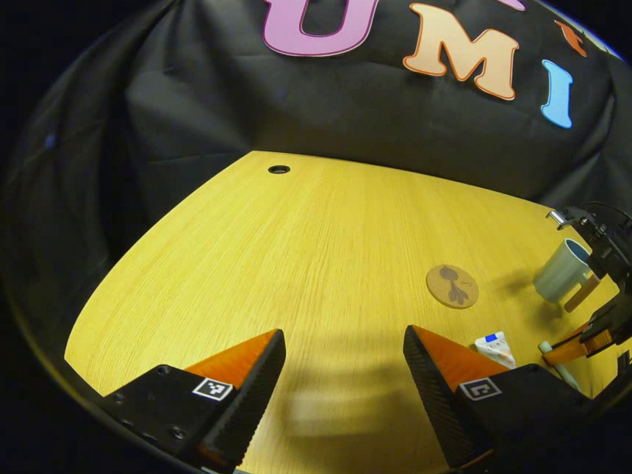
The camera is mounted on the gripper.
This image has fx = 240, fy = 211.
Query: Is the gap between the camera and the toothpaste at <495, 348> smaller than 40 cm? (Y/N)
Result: Y
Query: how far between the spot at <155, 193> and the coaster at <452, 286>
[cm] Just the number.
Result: 89.0
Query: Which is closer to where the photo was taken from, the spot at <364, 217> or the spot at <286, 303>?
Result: spot at <286, 303>
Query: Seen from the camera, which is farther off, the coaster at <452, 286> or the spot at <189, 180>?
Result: spot at <189, 180>
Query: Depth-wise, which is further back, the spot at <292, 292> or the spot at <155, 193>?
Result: spot at <155, 193>
